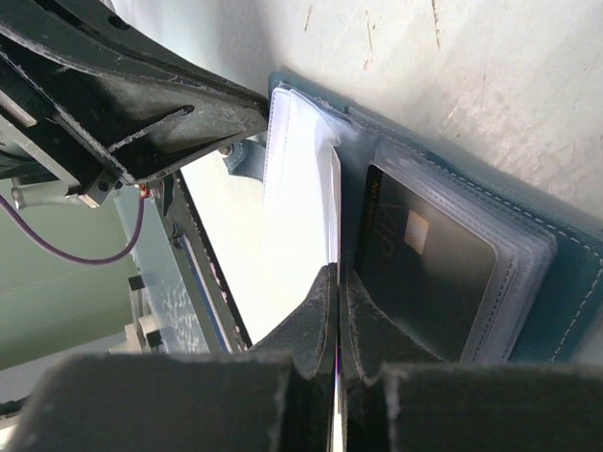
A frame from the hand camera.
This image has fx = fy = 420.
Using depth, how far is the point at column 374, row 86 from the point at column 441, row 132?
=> approx. 3 cm
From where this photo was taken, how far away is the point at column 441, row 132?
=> approx. 12 cm
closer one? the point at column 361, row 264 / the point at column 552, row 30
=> the point at column 552, row 30
